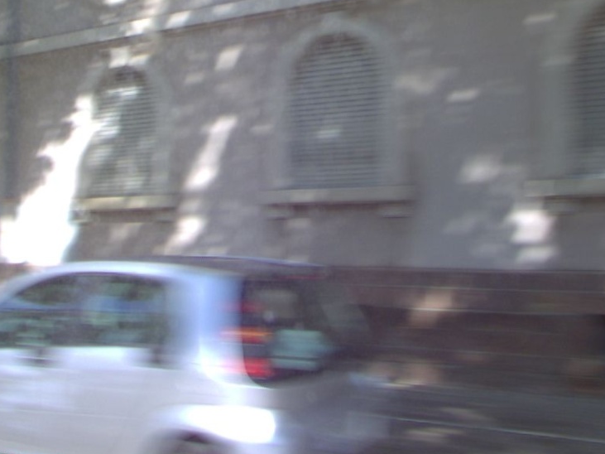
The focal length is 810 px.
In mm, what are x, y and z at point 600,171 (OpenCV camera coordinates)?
(2780, -493, 7873)

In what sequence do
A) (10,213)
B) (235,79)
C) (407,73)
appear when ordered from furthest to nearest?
1. (10,213)
2. (235,79)
3. (407,73)

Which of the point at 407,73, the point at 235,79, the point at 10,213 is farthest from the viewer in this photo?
the point at 10,213

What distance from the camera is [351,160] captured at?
9.10 metres

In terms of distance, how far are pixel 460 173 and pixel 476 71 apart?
983 millimetres

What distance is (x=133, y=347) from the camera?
4.45m

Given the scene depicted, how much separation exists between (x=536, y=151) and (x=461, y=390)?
2367 millimetres

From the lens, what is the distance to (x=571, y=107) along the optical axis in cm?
800

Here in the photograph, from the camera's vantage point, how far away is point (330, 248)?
29.7 feet

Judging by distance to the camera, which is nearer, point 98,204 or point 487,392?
point 487,392

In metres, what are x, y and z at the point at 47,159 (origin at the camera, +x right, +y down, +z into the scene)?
(-3.55, -0.91, 11.07)

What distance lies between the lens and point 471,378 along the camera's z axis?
820cm

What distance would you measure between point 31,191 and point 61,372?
23.8 feet

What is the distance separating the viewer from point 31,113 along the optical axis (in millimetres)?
11253

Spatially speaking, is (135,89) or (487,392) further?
(135,89)

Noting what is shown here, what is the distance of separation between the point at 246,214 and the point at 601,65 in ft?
13.4

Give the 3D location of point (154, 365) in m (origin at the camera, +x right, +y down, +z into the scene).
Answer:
(-0.79, 0.71, 4.25)

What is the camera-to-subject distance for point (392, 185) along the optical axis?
865cm

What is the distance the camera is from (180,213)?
10017 millimetres

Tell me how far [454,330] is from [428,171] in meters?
1.59

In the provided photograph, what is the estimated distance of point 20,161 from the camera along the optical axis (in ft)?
37.3

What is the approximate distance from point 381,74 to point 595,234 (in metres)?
2.74
